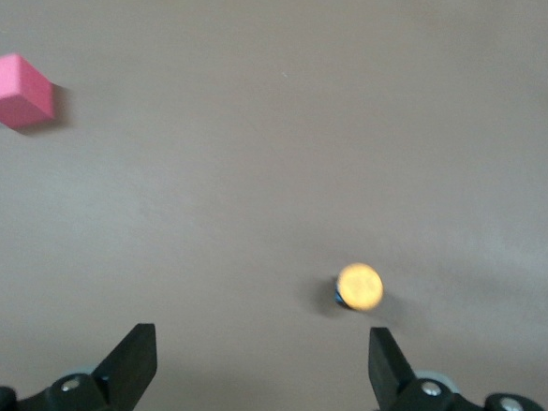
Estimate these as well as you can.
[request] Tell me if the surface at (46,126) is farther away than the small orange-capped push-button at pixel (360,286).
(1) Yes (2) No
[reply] (1) Yes
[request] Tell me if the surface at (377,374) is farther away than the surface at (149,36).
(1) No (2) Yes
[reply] (1) No
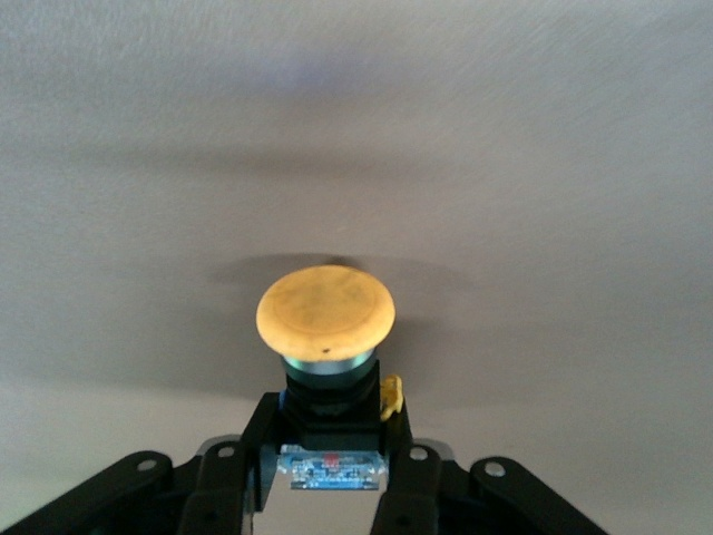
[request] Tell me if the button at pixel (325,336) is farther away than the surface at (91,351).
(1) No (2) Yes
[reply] (1) No
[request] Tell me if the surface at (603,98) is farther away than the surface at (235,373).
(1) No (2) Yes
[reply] (1) No
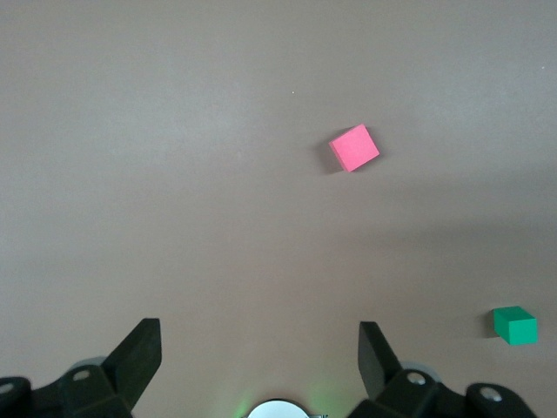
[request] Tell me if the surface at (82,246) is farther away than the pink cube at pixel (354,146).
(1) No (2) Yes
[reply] (2) Yes
